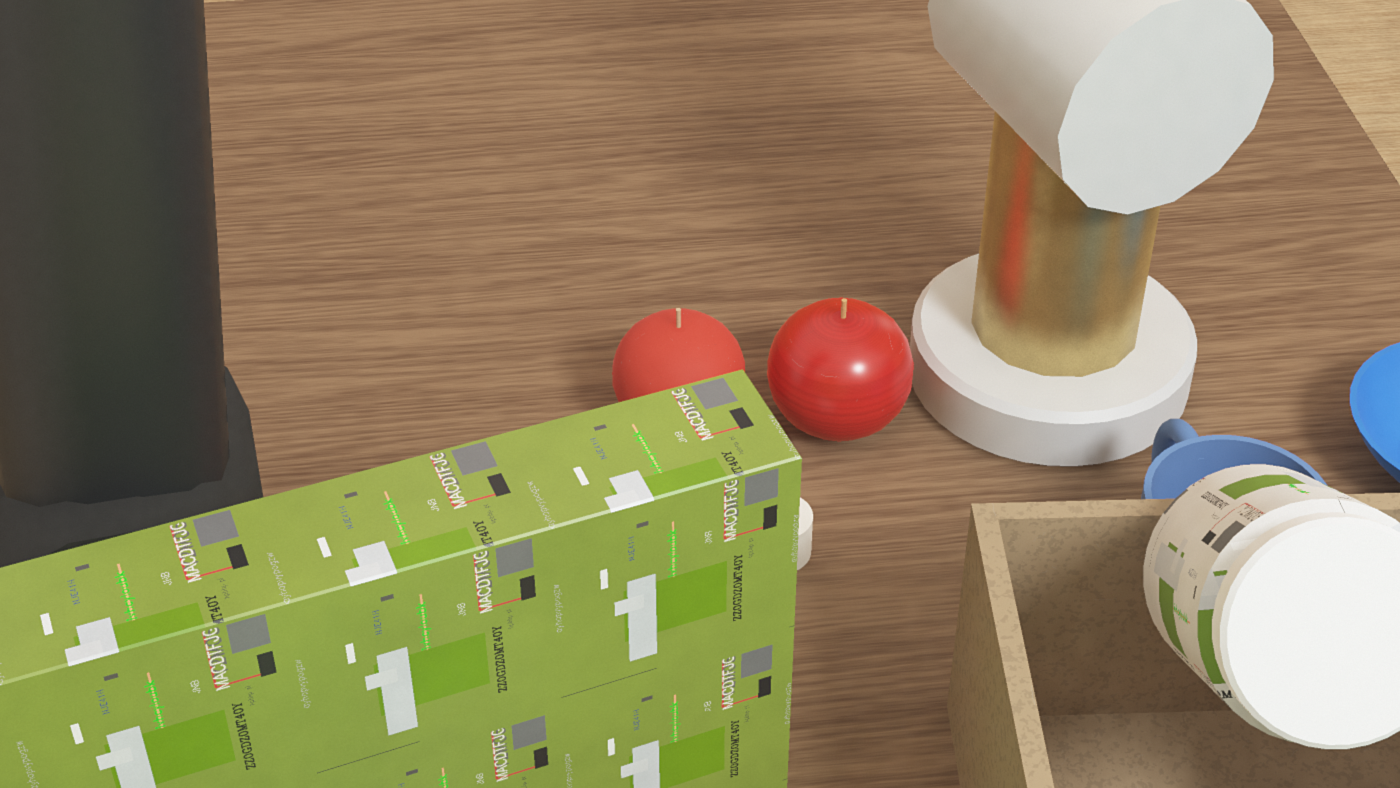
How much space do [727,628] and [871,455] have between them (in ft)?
0.899

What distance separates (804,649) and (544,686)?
0.208 metres

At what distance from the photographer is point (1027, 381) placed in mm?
986

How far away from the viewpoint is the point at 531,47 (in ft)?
4.207

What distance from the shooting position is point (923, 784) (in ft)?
2.778

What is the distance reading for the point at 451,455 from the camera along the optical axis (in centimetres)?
69.9

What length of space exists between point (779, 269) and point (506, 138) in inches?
7.91

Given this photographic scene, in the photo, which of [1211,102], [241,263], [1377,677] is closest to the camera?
[1377,677]

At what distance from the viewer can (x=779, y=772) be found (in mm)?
807

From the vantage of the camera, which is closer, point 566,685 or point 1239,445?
point 566,685

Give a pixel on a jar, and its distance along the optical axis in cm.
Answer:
(1283,603), 68.0 cm

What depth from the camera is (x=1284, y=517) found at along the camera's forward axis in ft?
2.277

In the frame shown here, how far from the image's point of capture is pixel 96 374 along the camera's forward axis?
0.691 metres

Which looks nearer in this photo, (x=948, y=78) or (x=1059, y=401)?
(x=1059, y=401)

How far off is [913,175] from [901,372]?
23.5 cm

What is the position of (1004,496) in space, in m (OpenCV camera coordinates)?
(0.145, 0.049, 0.976)

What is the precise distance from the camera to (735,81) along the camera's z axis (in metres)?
1.253

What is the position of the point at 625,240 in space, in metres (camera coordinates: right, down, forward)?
(-0.041, -0.084, 1.130)
